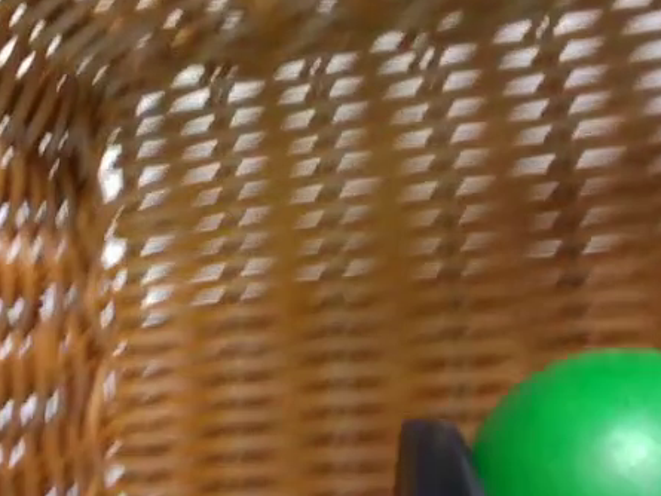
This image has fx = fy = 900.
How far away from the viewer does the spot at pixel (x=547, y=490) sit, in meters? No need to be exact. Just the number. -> 0.10
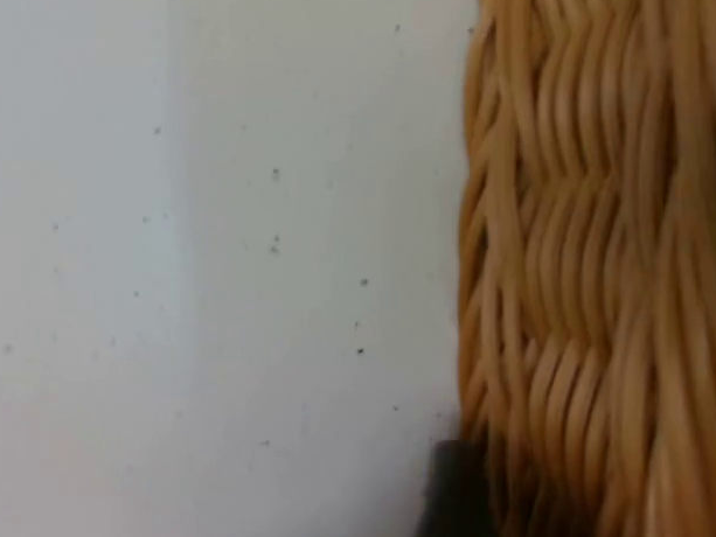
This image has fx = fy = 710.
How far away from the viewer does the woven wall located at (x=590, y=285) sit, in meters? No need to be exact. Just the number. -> 0.11
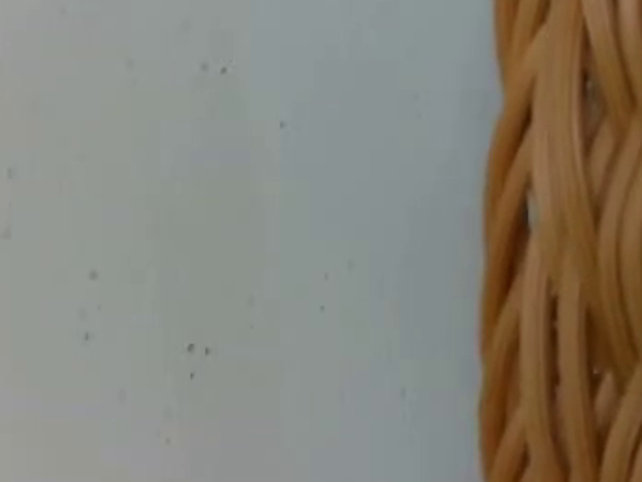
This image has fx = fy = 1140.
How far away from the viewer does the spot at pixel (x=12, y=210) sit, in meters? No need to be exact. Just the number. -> 0.21
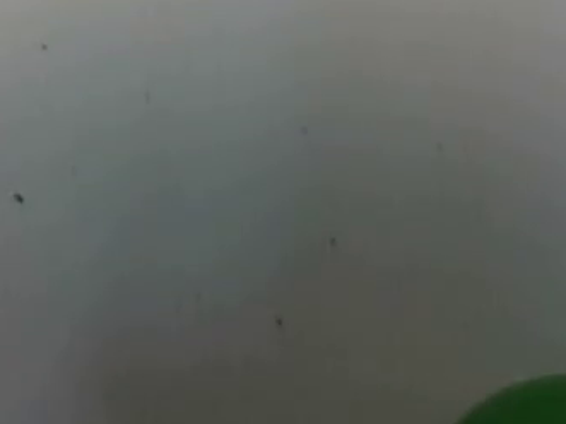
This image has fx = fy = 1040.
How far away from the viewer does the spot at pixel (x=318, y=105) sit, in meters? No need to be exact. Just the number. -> 0.15
